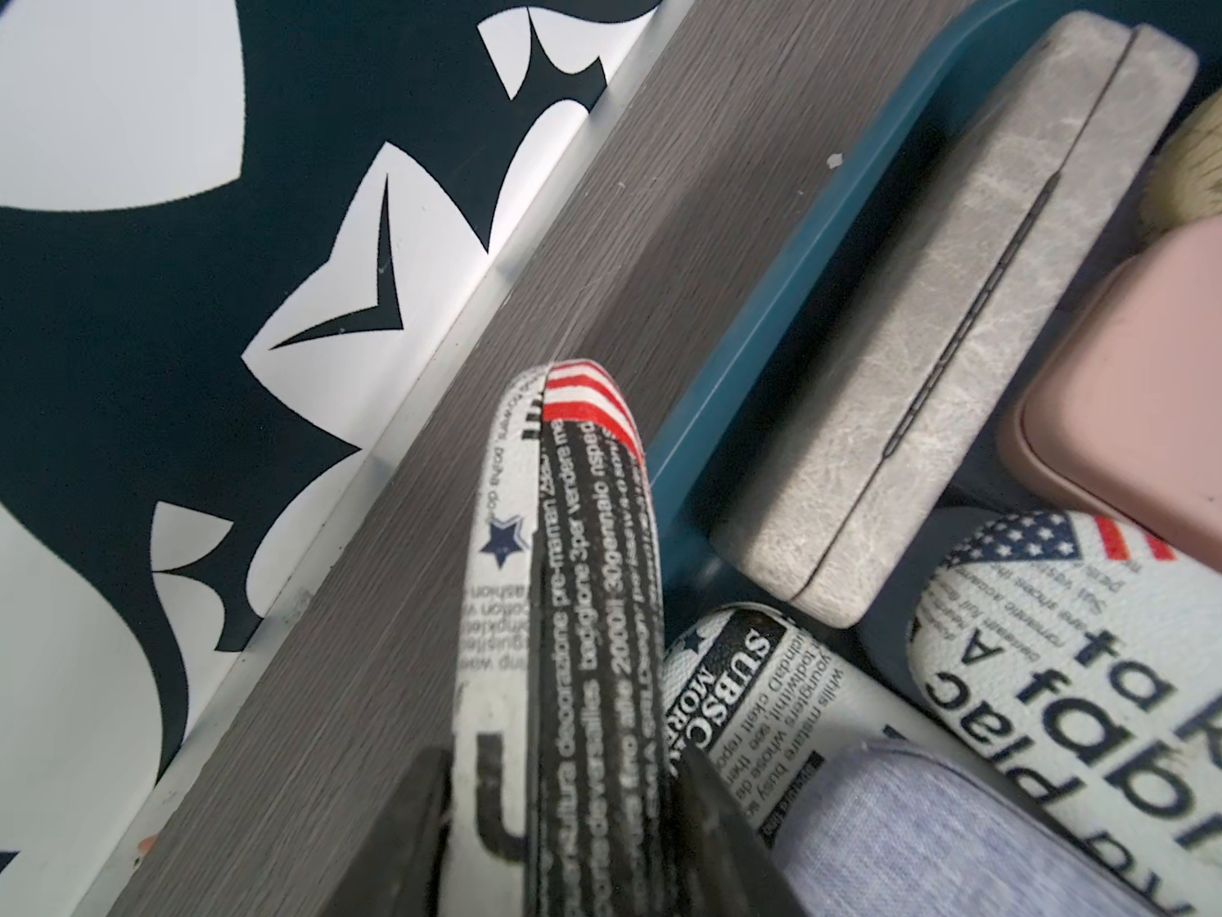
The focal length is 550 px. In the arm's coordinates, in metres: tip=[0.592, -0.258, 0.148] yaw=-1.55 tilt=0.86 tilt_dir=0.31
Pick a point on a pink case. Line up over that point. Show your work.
Pink case: at (1162, 427)
Spot straight below the gripper: (552, 783)
Gap right in the image ≈ 0.124 m
Gap up in the image ≈ 0.062 m
Image right, in the arm's axes = (cos(yaw), sin(yaw)) = (cos(-1.55), sin(-1.55)) = (0.021, -1.000)
Image up, in the arm's axes = (-sin(yaw), cos(yaw)) = (1.000, 0.021)
Move = gap right × image right + gap up × image up = 0.124 × (0.021, -1.000) + 0.062 × (1.000, 0.021) = (0.065, -0.123) m
New position = tip + move = (0.592, -0.258) + (0.065, -0.123) = (0.657, -0.381) m
Length of the move = √(0.065² + (-0.123)²) = 0.139 m
Lined up before moving (within 0.02 m)? 0.139 ≥ 0.02, so no
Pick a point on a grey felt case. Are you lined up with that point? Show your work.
Grey felt case: at (966, 281)
Spot straight below the gripper: (552, 783)
Gap right in the image ≈ 0.094 m
Gap up in the image ≈ 0.101 m
Image right, in the arm's axes = (cos(yaw), sin(yaw)) = (cos(-1.55), sin(-1.55)) = (0.021, -1.000)
Image up, in the arm's axes = (-sin(yaw), cos(yaw)) = (1.000, 0.021)
Move = gap right × image right + gap up × image up = 0.094 × (0.021, -1.000) + 0.101 × (1.000, 0.021) = (0.103, -0.092) m
New position = tip + move = (0.592, -0.258) + (0.103, -0.092) = (0.695, -0.350) m
Length of the move = √(0.103² + (-0.092)²) = 0.138 m
Lined up (within 0.02 m)? 0.138 ≥ 0.02, so no
